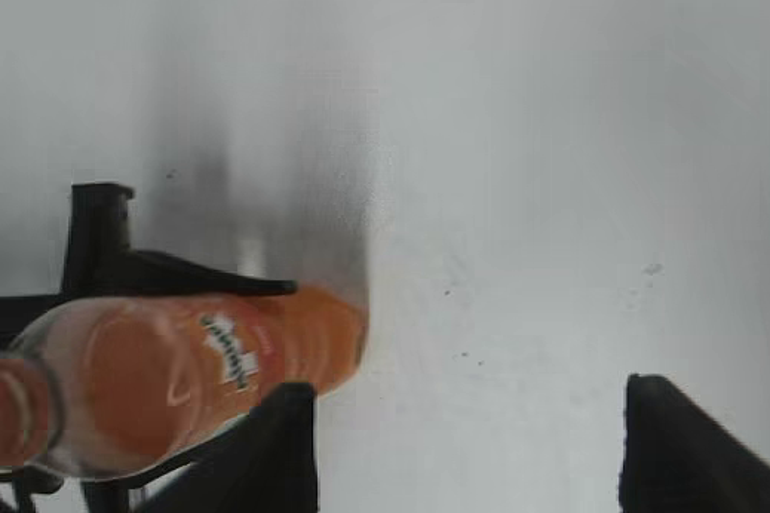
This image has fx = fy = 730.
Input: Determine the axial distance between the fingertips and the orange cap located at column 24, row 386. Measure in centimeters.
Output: ~7.0 cm
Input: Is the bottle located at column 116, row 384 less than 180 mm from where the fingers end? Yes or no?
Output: Yes
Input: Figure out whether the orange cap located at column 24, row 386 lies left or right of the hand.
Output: Left
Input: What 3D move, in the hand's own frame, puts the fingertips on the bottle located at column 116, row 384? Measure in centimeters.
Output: 10.4 cm to the left; 4.5 cm down; 9.0 cm forward
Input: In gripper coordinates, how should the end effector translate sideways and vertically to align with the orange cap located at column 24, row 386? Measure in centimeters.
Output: 11.7 cm to the left; 3.2 cm down
